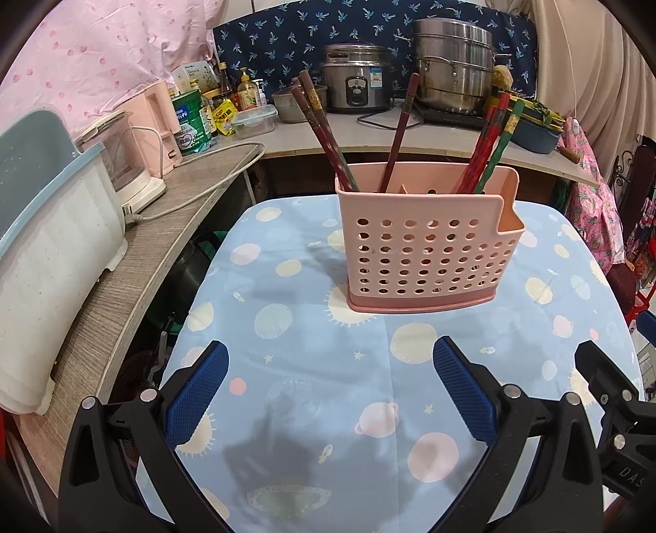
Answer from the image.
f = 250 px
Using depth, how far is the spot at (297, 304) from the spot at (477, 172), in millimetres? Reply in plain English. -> The 3D distance between the spot at (297, 304) and the spot at (477, 172) comes to 242 millimeters.
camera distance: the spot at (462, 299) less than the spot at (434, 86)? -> yes
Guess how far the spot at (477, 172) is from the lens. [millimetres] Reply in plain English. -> The scene depth at the spot at (477, 172) is 193 millimeters.
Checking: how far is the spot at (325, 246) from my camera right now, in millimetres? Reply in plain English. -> The z-distance from the camera to the spot at (325, 246) is 358 millimeters.
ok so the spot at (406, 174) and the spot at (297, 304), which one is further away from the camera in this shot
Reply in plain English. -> Seen from the camera, of the spot at (406, 174) and the spot at (297, 304) the further one is the spot at (297, 304).
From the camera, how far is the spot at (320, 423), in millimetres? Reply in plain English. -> The spot at (320, 423) lies at roughly 199 millimeters from the camera.
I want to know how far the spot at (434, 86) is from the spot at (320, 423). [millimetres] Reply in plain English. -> Straight-line distance, the spot at (434, 86) to the spot at (320, 423): 862 millimeters.
